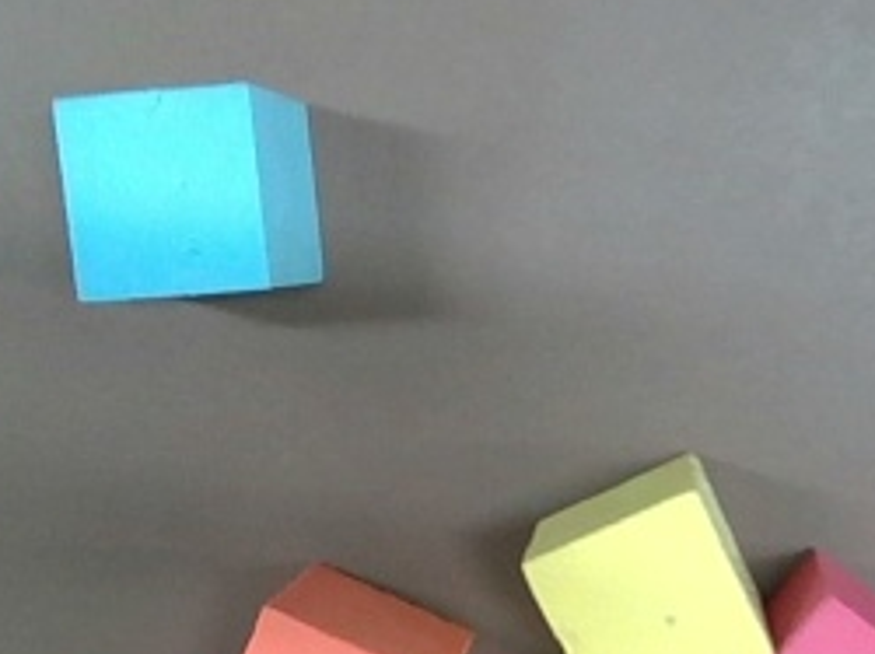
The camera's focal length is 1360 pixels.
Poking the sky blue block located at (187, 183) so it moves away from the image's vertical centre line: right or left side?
right
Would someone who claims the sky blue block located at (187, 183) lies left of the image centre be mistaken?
no
